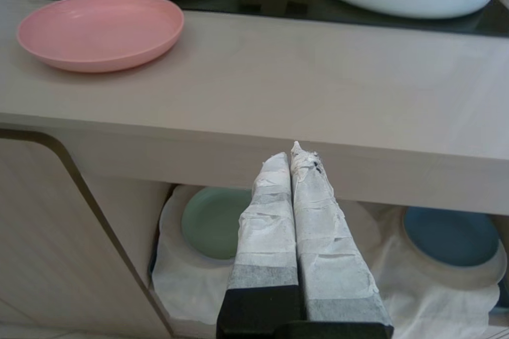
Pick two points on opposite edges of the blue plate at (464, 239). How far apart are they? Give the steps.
Real size: about 19.9 cm
Endpoints: (406, 233), (498, 243)
Apparent size = sqrt((498 - 406)^2 + (243 - 233)^2) = 93 px
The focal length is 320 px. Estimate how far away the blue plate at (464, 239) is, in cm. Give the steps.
Distance = focal length * real size / apparent size = 320 * 19.9 / 93 = 68.5 cm
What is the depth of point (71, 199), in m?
0.414
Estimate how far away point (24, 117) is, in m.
0.315
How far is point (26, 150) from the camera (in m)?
0.348
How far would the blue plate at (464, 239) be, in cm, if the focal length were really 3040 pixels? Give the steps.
Distance = focal length * real size / apparent size = 3040 * 19.9 / 93 = 650.5 cm
